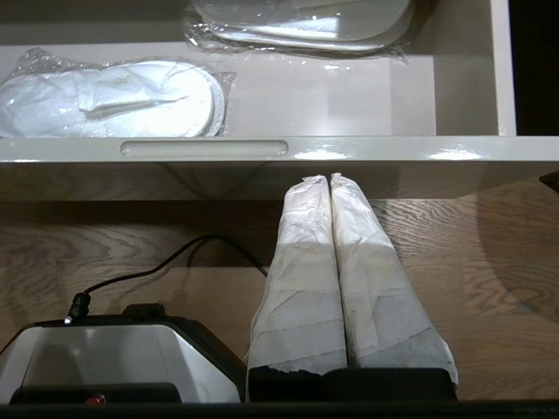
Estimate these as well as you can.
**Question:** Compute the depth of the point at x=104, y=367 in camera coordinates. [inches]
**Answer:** 23.2 in.

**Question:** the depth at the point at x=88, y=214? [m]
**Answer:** 0.884 m.

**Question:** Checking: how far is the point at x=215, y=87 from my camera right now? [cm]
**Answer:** 46.4 cm.

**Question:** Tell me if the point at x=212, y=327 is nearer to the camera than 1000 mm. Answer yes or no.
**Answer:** Yes.

